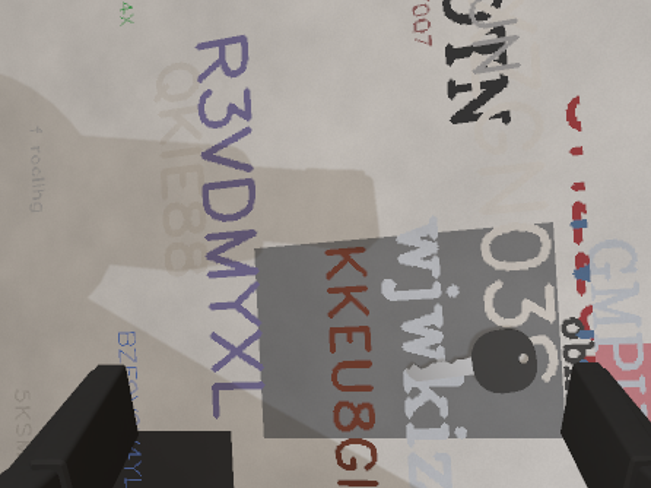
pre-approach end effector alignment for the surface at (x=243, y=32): Left: 4.8 centimeters and up: 5.7 centimeters
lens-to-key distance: 24.6 centimeters
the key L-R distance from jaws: Right: 5.5 centimeters
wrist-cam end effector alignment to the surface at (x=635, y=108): Right: 10.9 centimeters and up: 3.3 centimeters
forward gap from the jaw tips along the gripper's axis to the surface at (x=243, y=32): 20.7 centimeters
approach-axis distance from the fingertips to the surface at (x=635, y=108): 14.4 centimeters
